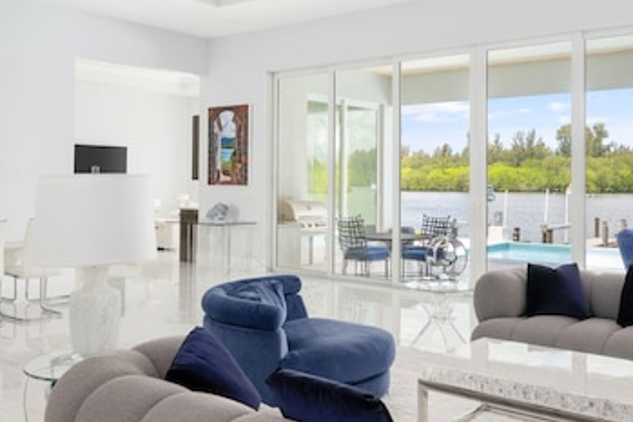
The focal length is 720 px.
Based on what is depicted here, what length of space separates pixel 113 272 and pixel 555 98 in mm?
5957

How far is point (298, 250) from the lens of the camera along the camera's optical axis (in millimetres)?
10036

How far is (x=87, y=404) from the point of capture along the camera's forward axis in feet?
7.20

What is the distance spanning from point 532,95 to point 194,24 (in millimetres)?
4578

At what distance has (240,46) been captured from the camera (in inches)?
411

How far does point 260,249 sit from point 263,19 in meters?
3.11

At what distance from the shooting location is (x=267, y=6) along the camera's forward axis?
8.84m

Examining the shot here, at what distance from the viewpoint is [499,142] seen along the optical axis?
810 centimetres

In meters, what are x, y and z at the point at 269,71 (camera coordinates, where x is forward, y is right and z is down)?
(10.10, -0.66, -1.92)

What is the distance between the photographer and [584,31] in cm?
742

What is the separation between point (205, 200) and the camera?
10.9 m

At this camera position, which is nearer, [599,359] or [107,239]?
[107,239]

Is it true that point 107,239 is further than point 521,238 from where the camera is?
No

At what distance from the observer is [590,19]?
24.0ft

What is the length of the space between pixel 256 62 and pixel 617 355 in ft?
23.7

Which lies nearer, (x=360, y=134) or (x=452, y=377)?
(x=452, y=377)

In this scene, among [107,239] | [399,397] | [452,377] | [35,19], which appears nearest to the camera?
[107,239]

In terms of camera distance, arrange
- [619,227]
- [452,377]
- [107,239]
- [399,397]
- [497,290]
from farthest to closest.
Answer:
[619,227], [497,290], [399,397], [452,377], [107,239]

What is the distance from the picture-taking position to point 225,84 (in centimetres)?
1064

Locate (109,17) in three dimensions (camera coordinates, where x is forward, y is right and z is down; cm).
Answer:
(941, -267, -250)

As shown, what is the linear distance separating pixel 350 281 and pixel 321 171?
5.13ft

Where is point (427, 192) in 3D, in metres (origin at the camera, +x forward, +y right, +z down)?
(8.72, 1.32, -0.21)

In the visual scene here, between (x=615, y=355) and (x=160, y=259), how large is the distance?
879 centimetres
